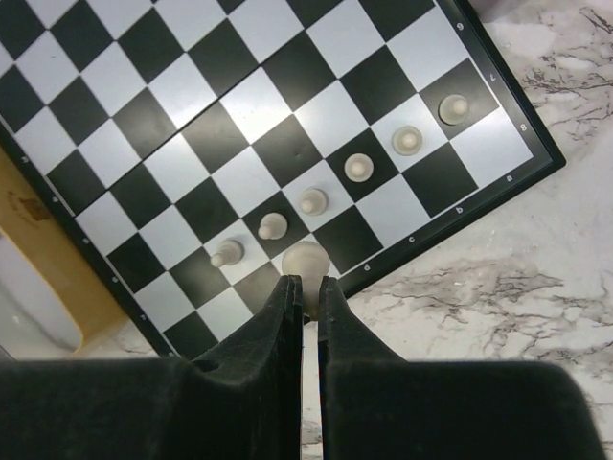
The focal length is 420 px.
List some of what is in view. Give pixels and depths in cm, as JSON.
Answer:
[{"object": "board", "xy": [208, 115], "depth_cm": 24.9}]

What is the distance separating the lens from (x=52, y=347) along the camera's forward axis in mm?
321

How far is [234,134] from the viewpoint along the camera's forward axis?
248 millimetres

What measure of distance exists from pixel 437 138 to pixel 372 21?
72mm

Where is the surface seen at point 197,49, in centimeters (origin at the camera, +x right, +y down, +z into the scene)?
(-6.2, -10.4, 24.2)

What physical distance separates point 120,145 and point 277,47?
4.51 inches

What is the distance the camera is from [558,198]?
23.6 centimetres

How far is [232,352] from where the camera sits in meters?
0.081

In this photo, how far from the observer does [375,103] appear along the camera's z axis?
0.230 meters

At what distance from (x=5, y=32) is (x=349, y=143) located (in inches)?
8.77

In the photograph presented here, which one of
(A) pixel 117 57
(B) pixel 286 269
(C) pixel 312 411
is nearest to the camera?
(C) pixel 312 411

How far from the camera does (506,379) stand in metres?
0.032

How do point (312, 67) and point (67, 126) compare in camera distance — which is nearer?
point (312, 67)

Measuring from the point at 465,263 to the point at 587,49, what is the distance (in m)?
0.137

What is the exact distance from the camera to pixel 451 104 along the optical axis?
0.217m

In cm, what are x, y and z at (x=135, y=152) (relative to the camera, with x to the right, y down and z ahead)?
(-10.5, -4.8, 26.2)

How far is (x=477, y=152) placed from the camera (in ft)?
0.736

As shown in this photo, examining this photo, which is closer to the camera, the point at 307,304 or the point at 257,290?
the point at 307,304
